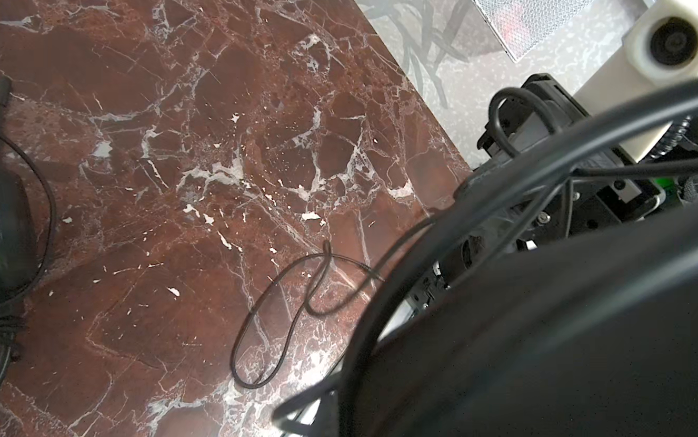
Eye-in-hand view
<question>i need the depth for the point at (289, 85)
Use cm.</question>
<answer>55.2 centimetres</answer>
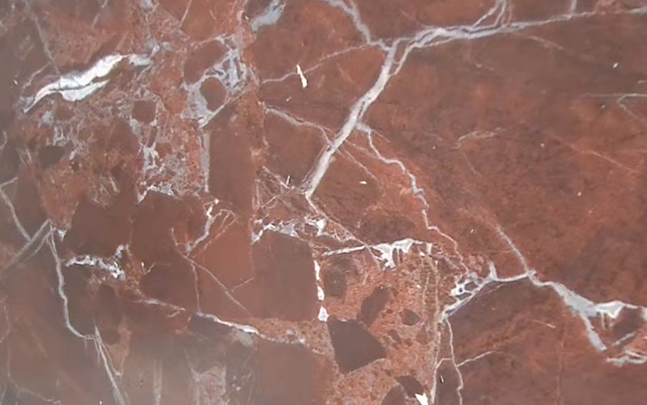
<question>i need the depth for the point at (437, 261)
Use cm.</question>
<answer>21.0 centimetres</answer>
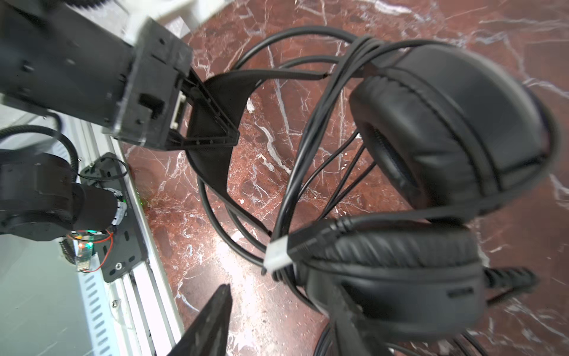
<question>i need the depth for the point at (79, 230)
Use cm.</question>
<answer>28.0 centimetres</answer>
